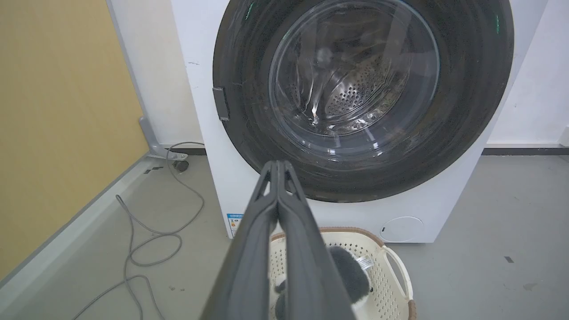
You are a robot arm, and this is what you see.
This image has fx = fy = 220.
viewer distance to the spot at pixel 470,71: 33.6 cm
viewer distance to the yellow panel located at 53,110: 64.6 cm
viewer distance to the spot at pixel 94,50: 76.2 cm
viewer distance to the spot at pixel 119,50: 86.9 cm
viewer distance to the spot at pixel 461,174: 48.6 cm
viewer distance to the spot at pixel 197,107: 44.6 cm
